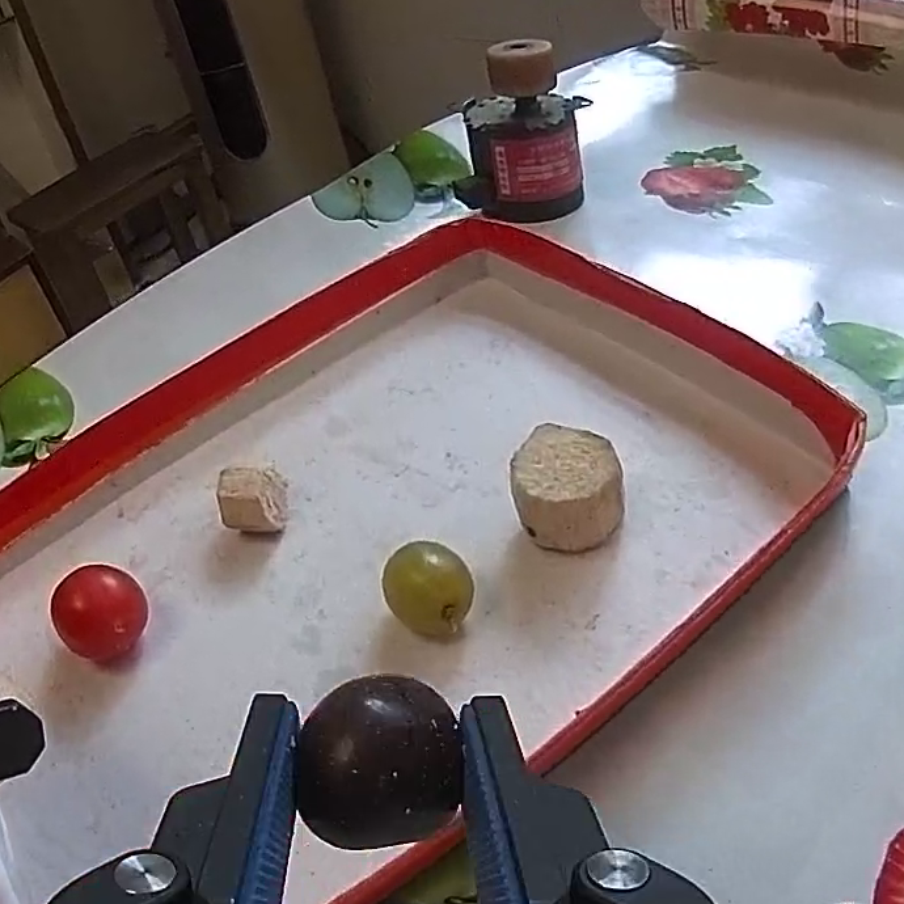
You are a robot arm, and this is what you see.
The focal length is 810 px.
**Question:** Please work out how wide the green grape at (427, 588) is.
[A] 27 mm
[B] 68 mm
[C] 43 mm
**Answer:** A

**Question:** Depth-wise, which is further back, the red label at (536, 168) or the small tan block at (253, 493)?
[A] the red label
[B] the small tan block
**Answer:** A

